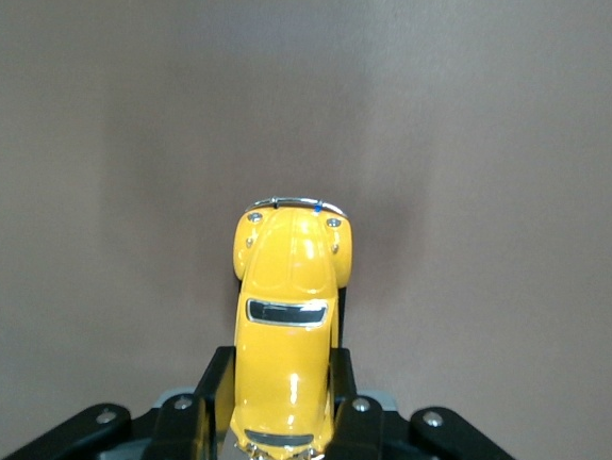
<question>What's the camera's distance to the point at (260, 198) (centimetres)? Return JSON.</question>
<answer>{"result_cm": 17.7}</answer>
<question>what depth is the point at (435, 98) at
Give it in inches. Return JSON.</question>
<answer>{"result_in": 6.6}</answer>
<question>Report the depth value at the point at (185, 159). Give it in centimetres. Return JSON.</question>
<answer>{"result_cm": 17.7}</answer>
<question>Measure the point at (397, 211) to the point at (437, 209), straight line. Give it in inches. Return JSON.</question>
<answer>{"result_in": 0.7}</answer>
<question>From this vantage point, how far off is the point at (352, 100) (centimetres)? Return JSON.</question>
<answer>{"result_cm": 17.0}</answer>
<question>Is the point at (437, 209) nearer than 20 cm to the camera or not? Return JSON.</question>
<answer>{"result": true}</answer>
